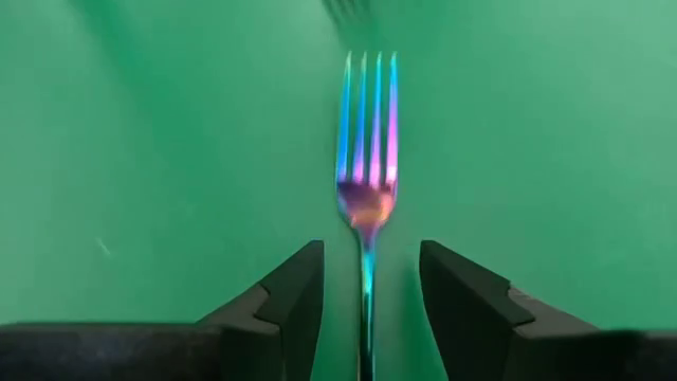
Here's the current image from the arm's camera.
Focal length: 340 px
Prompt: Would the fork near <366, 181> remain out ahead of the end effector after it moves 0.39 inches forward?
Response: yes

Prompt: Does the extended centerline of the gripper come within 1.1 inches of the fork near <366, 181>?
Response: yes

